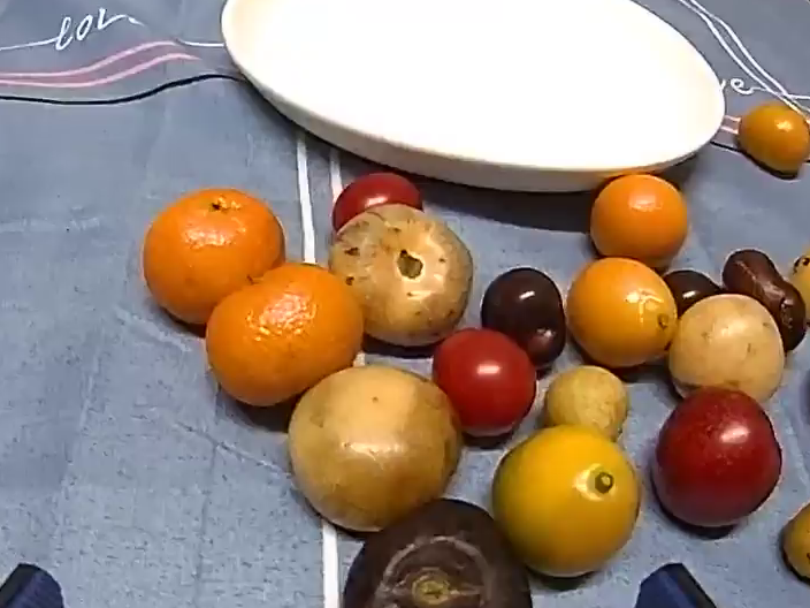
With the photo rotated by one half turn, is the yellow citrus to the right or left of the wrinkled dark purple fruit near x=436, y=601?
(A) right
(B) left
(B) left
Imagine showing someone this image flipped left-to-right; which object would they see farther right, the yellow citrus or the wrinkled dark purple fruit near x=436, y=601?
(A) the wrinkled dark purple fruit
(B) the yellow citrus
(A) the wrinkled dark purple fruit
